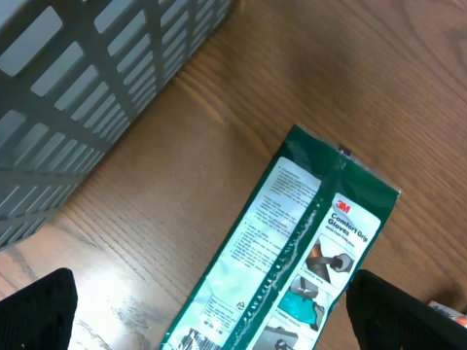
[request] how far left or right do the fingers have to go to be in line with the grey basket seen at <5, 135>
Report lengths in mm. A rough figure will do.
[reply] 82 left
[request] Along the gripper's pointing direction, would the grey basket seen at <5, 135> lie beyond a 100 mm advance?
[reply] no
